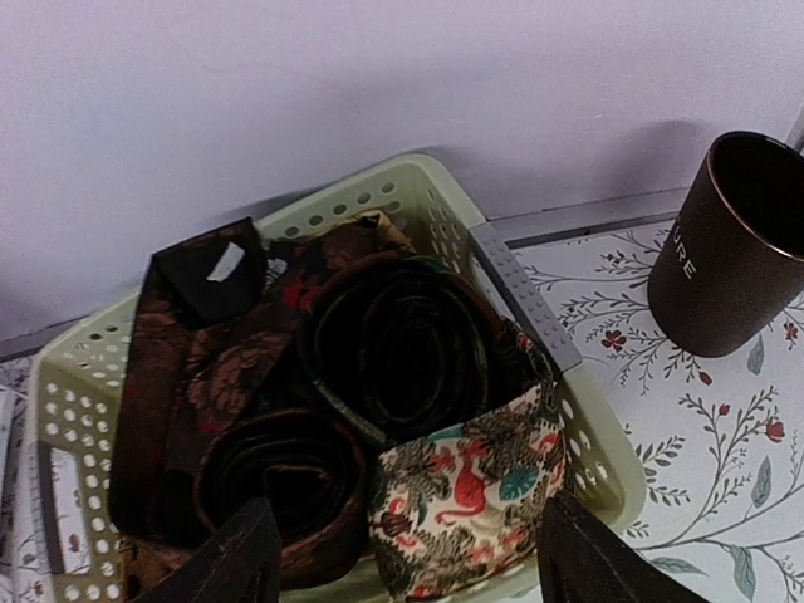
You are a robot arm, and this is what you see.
- In order to align with the fabric at (459, 495), should the arm translate left or right?
- right
- From where this photo was taken, how far away is the fabric at (459, 495)?
- 137 millimeters
